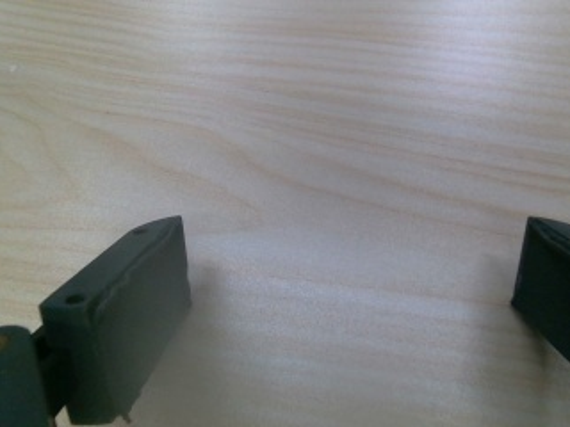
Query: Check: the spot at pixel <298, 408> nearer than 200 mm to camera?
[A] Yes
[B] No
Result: [A] Yes
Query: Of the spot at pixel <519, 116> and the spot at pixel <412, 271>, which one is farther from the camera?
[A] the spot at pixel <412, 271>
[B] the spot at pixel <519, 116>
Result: [B] the spot at pixel <519, 116>
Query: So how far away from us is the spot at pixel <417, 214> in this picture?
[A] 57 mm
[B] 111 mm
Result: [B] 111 mm
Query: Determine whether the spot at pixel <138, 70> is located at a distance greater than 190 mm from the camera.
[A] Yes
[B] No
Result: [B] No
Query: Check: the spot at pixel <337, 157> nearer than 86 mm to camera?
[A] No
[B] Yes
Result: [A] No
